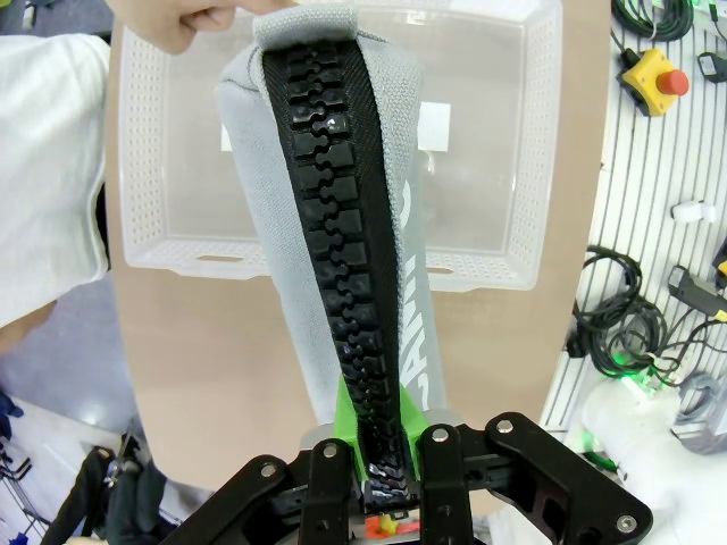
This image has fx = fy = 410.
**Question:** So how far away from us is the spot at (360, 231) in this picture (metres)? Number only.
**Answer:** 0.092

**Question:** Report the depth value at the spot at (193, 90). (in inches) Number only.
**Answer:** 15.8

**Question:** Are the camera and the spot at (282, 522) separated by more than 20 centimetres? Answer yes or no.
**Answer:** no

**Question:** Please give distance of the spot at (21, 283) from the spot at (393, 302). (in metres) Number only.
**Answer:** 0.523

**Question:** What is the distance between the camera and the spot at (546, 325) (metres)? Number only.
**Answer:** 0.472

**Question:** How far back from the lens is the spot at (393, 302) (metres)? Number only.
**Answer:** 0.102

